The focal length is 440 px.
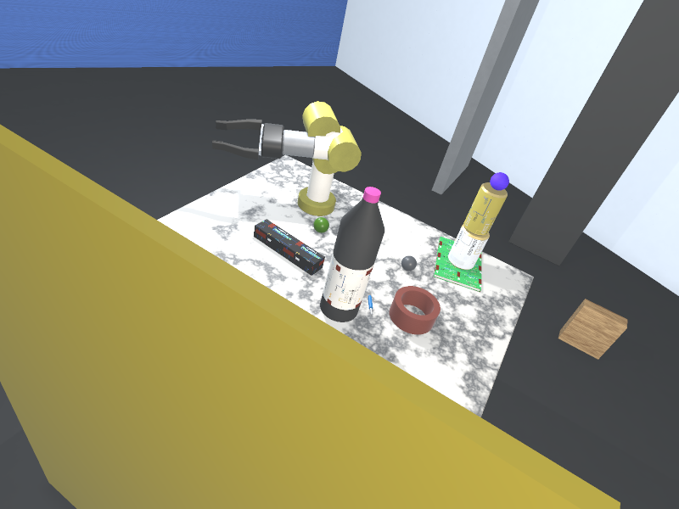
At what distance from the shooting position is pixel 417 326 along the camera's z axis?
96.8 cm

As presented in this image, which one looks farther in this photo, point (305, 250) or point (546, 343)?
point (546, 343)

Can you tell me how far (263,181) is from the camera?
134.2 cm

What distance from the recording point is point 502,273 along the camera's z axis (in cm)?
122.8

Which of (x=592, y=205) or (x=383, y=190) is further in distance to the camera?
(x=383, y=190)

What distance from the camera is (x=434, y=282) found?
44.92 inches

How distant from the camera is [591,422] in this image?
179.8cm

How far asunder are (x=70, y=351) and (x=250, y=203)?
701mm

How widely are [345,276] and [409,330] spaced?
210mm

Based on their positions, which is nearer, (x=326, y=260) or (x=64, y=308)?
(x=64, y=308)

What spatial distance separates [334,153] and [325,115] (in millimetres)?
91

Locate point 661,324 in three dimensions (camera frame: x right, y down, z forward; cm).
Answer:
(173.9, 37.8, 239.4)

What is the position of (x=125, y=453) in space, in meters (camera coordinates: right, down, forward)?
(-0.343, 0.319, 0.710)

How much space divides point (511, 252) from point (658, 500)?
1.39 metres

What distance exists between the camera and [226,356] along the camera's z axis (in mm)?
394

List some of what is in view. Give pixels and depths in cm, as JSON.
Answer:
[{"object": "bottle", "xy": [353, 258], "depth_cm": 85.5}, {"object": "book", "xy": [454, 272], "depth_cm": 117.2}, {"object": "can", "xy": [485, 209], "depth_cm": 107.8}]

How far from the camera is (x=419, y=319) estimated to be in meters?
0.96

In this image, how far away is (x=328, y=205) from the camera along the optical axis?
1.25m
